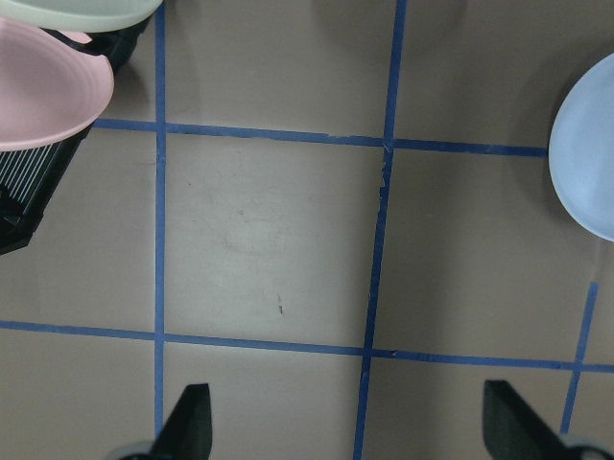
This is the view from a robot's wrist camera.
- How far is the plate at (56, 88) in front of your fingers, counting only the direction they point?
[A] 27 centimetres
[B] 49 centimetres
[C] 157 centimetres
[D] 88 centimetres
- [A] 27 centimetres
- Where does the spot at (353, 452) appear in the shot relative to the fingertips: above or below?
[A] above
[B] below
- [B] below
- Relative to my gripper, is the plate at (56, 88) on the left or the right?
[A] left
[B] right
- [A] left
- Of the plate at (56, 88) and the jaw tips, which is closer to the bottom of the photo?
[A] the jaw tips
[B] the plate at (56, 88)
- [A] the jaw tips
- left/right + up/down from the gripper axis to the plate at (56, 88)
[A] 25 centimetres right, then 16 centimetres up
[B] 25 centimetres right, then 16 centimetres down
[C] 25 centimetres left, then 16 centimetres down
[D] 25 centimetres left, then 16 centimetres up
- [D] 25 centimetres left, then 16 centimetres up
